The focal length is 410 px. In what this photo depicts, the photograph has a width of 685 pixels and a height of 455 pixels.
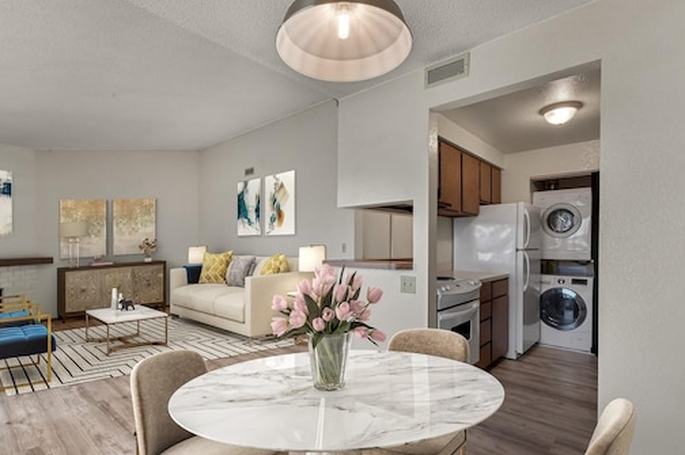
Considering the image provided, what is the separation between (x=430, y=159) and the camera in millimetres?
2846

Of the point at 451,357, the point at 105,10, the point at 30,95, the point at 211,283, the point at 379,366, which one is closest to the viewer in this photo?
the point at 379,366

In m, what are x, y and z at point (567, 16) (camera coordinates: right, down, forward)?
(1.17, -1.10, 2.17)

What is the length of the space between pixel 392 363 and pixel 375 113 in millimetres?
2126

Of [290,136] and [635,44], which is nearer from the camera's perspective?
[635,44]

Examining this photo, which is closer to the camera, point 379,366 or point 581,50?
point 379,366

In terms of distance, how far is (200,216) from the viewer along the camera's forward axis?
7519 mm

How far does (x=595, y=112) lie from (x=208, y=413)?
411 cm

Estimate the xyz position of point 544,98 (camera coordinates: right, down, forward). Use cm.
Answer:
(170, -108, 347)

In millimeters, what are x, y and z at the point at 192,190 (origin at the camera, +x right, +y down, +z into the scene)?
(-2786, -670, 7500)

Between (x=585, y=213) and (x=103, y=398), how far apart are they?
5.04 m

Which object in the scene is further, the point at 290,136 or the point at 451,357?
the point at 290,136

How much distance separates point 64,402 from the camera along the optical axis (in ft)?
9.78

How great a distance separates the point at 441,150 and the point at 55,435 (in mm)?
3626

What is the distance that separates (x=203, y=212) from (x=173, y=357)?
20.3 feet

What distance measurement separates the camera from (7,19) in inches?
105

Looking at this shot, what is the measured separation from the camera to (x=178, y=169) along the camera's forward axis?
291 inches

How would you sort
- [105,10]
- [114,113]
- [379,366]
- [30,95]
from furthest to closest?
[114,113] > [30,95] > [105,10] > [379,366]

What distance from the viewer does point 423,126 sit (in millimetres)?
2858

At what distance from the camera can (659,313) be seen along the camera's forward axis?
72.1 inches

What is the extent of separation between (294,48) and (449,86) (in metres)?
1.48

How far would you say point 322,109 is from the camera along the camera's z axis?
504 centimetres

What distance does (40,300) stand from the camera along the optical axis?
5973 mm
